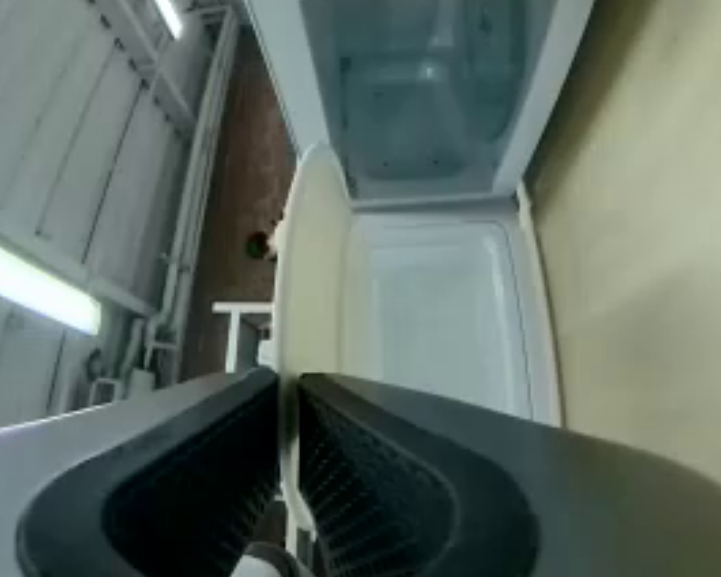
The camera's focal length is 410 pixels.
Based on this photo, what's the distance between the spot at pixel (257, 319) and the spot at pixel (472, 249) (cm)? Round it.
About 256 centimetres.
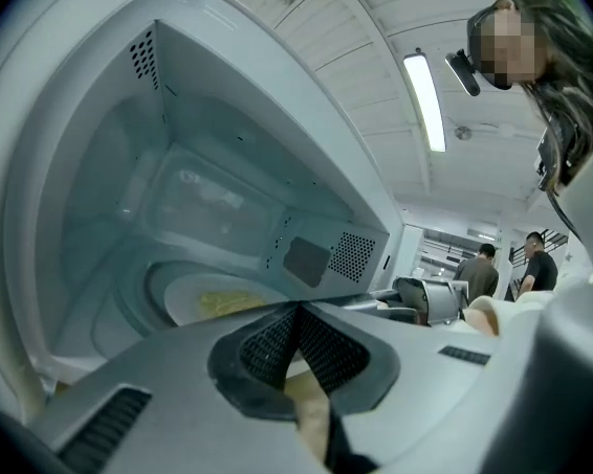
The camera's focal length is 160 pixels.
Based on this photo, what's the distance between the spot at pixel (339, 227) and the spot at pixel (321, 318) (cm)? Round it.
About 20 centimetres.
